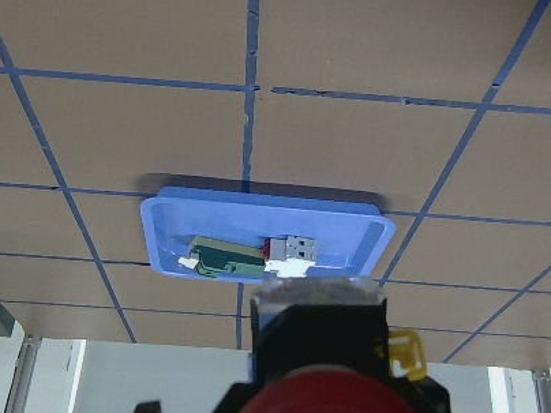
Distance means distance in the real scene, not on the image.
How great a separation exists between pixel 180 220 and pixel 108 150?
18.7 cm

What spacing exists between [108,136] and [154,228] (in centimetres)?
19.3

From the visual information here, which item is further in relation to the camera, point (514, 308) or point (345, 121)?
point (514, 308)

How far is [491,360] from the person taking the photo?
148.0 cm

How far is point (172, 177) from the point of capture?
2.608 feet

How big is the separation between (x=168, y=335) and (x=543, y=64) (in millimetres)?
1050

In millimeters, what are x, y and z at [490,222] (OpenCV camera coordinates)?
(296, 22, 871)

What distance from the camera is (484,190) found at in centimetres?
79.1

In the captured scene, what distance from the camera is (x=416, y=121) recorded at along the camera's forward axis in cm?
66.9

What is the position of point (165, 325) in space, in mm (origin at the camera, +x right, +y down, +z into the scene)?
(-231, 250, 1342)

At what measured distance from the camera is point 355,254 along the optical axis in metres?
0.968

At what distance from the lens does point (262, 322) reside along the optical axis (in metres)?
0.170

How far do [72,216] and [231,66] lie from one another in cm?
41.6

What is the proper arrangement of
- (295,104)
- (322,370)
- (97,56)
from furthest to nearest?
(295,104)
(97,56)
(322,370)

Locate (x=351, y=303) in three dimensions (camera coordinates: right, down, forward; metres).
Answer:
(0.020, 0.026, 0.168)

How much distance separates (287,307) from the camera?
168 mm

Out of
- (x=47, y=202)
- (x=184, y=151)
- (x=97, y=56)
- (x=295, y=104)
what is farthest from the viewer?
(x=47, y=202)

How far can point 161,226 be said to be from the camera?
2.961 ft

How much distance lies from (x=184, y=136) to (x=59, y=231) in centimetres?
34.5

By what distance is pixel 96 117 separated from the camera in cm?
68.8

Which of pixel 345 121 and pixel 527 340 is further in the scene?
pixel 527 340

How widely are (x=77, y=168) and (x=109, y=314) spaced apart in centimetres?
58.3

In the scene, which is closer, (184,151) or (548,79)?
(548,79)
